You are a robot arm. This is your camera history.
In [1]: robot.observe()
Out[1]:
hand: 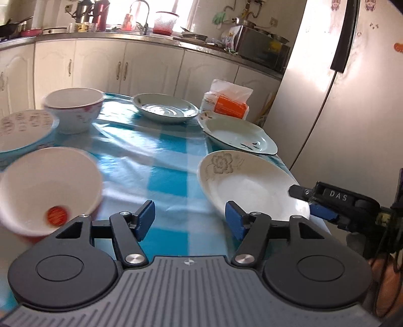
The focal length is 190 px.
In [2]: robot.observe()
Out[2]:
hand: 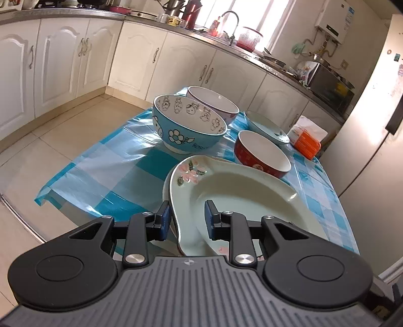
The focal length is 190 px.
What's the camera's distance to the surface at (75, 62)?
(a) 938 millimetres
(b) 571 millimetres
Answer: (a) 938 millimetres
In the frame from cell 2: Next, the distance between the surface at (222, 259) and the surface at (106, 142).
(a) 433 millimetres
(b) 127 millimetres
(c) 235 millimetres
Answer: (c) 235 millimetres
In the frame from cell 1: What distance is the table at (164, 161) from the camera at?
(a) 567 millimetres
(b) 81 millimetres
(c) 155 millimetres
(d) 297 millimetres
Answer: (d) 297 millimetres
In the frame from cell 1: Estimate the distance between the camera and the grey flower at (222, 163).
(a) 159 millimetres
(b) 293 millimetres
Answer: (b) 293 millimetres
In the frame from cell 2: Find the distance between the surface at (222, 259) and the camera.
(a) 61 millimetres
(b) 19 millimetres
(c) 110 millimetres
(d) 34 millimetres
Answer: (a) 61 millimetres
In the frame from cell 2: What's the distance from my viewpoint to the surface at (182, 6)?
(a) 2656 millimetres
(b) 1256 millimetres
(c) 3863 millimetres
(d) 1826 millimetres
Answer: (b) 1256 millimetres
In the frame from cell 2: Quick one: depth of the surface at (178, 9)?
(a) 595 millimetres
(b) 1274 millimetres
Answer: (b) 1274 millimetres
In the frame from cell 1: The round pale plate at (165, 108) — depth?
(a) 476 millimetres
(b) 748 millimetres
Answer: (a) 476 millimetres
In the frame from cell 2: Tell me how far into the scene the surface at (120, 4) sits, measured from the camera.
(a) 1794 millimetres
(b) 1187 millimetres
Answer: (b) 1187 millimetres
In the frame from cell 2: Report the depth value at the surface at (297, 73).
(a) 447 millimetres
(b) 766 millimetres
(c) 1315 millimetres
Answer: (c) 1315 millimetres
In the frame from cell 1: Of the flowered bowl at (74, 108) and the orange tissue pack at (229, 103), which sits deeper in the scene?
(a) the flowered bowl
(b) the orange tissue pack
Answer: (b) the orange tissue pack
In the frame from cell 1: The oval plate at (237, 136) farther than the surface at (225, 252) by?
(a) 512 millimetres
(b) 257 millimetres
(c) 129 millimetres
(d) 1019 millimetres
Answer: (b) 257 millimetres
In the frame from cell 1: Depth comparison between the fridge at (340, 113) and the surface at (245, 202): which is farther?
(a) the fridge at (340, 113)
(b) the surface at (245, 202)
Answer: (a) the fridge at (340, 113)
